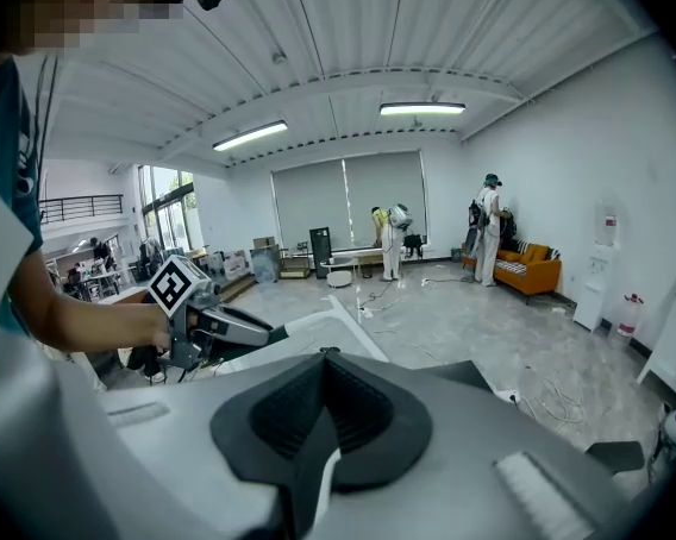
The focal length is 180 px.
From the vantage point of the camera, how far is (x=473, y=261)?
3.073 m

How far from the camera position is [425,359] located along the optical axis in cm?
143.2

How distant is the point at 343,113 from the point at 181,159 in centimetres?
318.6

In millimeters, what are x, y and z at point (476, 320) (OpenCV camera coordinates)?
(1602, 587, 1782)

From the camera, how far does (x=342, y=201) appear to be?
4125 millimetres

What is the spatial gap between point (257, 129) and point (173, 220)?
5531 millimetres

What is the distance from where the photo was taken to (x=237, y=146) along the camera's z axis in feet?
9.480

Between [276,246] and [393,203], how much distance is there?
3.019 metres

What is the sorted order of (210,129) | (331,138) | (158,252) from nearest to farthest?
1. (210,129)
2. (331,138)
3. (158,252)

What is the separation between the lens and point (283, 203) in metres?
4.226

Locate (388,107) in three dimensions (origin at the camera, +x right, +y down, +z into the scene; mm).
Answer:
(687, -2080, 1803)

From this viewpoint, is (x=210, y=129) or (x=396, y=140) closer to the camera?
(x=210, y=129)

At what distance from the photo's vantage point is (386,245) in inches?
119.64

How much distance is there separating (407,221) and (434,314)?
1.518m

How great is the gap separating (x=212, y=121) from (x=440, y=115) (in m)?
4.002

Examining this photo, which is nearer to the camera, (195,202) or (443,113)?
(443,113)

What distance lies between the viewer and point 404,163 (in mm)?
3769

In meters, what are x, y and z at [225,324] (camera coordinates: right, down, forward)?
(-0.165, 0.082, 0.233)

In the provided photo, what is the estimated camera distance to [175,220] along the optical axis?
4813 millimetres

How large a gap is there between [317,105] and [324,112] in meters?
0.270

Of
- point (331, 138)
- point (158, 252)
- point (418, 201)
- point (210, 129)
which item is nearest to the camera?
point (210, 129)

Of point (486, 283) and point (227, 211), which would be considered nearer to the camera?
point (486, 283)

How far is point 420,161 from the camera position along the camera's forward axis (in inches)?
146.00
